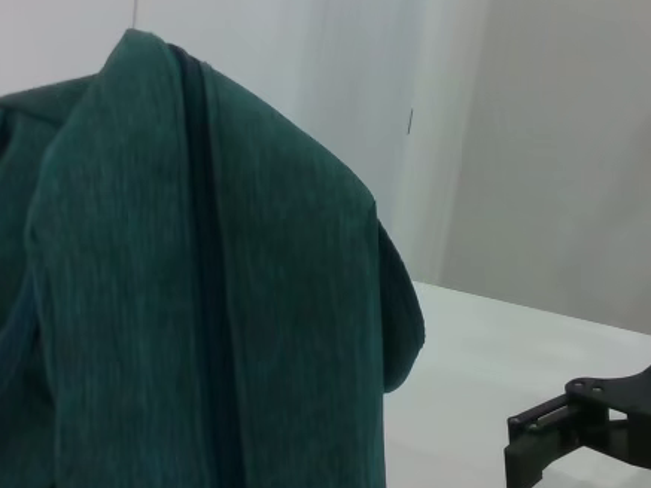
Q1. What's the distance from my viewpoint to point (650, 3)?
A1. about 1.57 m

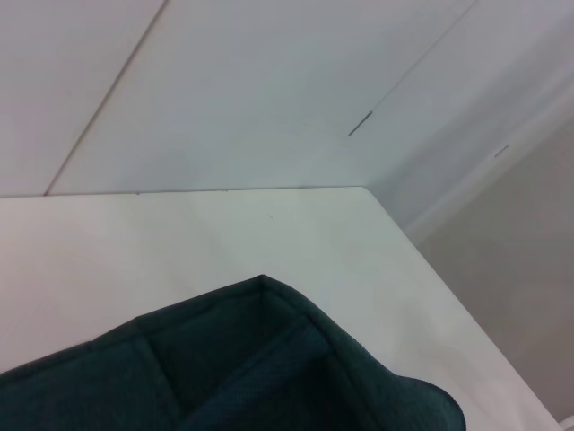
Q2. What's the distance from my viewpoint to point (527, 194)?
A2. about 1.54 m

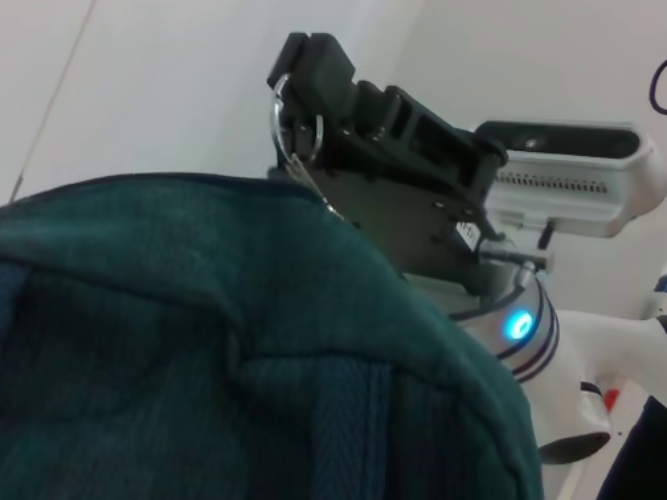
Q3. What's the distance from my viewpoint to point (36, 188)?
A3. about 0.67 m

